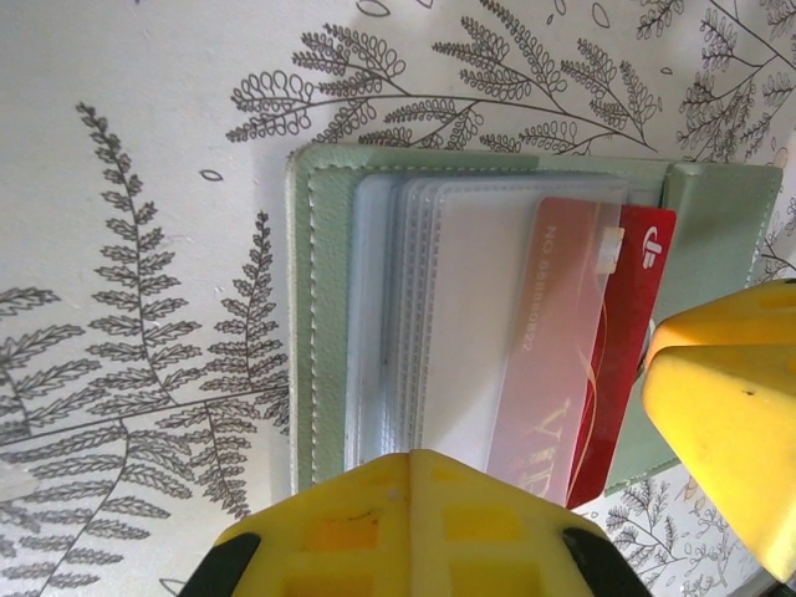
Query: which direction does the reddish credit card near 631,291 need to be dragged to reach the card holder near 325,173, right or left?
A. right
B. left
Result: B
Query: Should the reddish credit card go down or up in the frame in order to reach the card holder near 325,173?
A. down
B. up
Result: B
